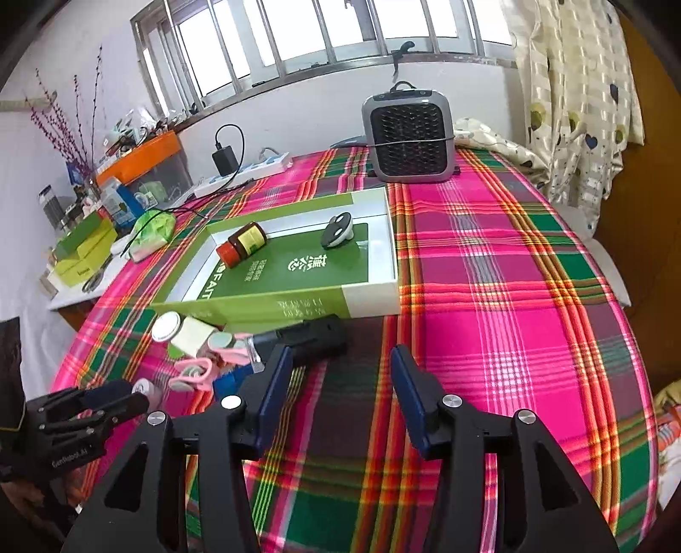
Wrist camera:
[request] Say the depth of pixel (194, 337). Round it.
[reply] I'd estimate 19 cm.
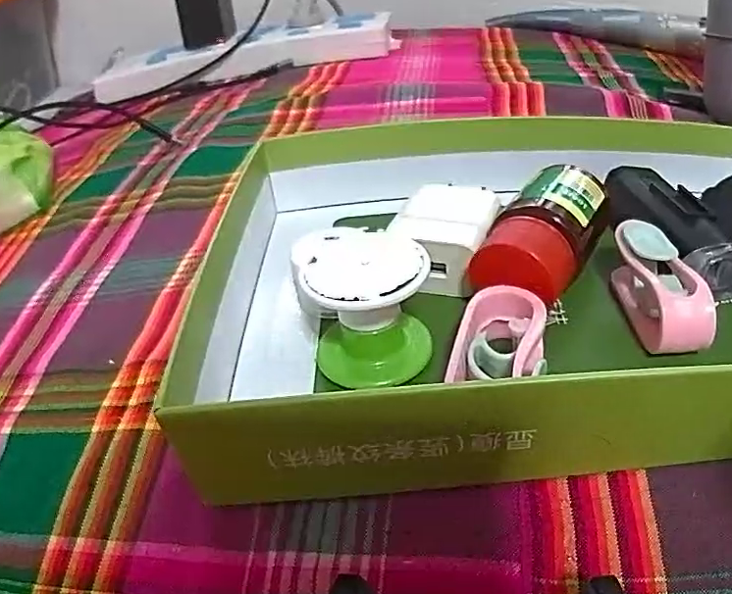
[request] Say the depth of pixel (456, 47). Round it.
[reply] I'd estimate 47 cm.
